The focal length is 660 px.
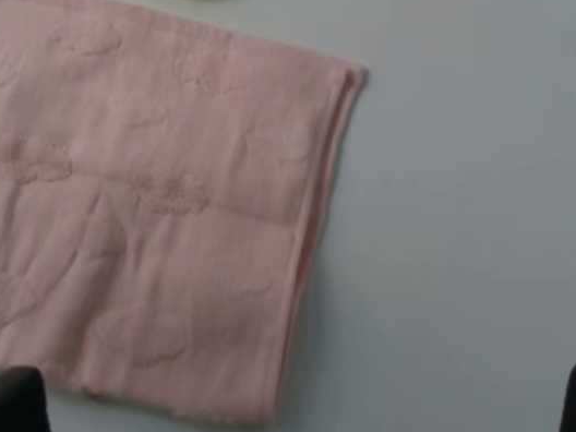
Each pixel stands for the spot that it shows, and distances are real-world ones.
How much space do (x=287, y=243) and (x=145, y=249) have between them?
0.266ft

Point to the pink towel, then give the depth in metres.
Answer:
(130, 203), 0.386 metres

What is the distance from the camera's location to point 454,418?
0.365 metres

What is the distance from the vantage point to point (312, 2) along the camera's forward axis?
43.6 centimetres

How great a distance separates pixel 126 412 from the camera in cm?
35.7

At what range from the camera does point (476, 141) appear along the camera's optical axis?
1.357ft

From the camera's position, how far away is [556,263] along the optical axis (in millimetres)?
394

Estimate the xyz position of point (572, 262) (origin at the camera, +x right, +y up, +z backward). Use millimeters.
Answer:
(167, -27, -394)

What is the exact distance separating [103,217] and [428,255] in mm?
190

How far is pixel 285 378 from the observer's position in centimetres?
36.0

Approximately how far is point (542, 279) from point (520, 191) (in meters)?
0.055

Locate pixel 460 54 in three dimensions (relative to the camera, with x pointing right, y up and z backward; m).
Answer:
(0.111, 0.104, -0.431)

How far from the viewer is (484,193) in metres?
0.404

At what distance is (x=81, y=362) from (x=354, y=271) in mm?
159

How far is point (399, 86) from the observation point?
0.421m
